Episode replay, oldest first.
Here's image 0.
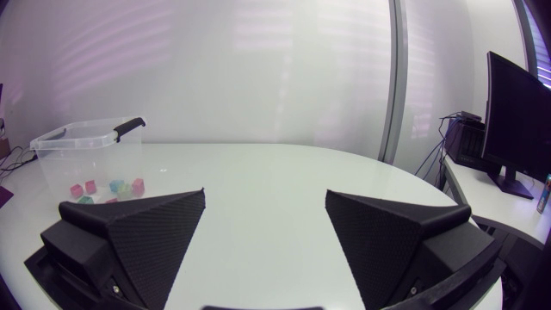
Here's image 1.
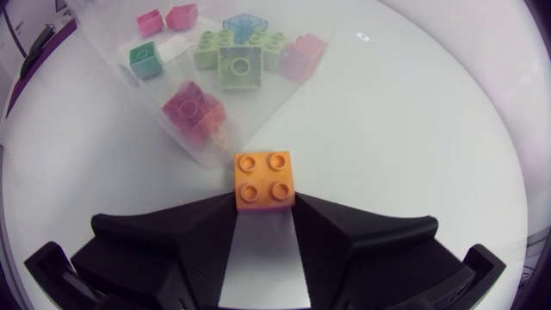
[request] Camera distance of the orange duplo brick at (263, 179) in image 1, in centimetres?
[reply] 9.7 cm.
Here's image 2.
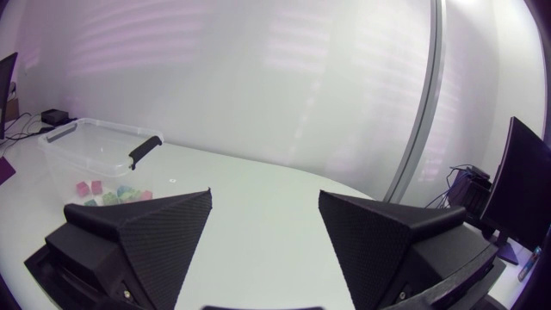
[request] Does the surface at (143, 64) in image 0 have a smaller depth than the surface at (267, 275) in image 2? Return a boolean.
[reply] False
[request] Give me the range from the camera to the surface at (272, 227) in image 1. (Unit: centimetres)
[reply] 11.1 cm.
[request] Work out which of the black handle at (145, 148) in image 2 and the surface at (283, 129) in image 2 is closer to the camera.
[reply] The black handle at (145, 148) in image 2.
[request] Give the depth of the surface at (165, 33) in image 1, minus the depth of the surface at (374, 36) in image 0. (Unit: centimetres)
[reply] -54.1 cm.
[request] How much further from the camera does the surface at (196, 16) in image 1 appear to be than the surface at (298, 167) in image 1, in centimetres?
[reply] 6.6 cm.
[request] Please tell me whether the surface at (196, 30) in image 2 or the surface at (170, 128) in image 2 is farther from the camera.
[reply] The surface at (170, 128) in image 2.
